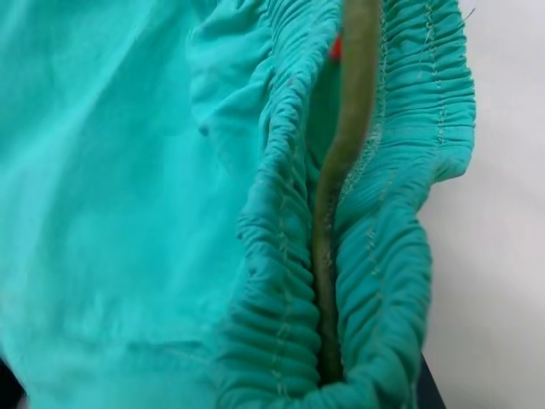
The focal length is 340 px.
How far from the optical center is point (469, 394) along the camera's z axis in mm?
132

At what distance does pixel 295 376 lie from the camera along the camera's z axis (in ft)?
0.260

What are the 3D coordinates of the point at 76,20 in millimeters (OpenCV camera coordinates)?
(-81, -77, 139)

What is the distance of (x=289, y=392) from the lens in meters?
0.077

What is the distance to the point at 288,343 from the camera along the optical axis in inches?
3.17

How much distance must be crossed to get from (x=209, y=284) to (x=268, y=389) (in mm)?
37

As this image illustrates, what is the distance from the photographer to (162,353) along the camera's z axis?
116 millimetres

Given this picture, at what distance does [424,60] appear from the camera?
0.112m

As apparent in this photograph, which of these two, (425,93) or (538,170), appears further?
(538,170)

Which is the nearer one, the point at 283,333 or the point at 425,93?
the point at 283,333

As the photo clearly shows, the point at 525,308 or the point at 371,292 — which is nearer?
the point at 371,292

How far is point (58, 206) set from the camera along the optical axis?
0.111 metres

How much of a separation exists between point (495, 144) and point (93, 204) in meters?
0.175

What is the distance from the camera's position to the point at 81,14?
0.139 meters

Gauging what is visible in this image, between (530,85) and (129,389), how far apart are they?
0.716 ft

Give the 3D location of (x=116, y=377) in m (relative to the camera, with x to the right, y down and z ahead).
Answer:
(-0.054, 0.062, 0.118)

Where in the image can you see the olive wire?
(345, 153)

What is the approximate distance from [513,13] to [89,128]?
21.4 cm
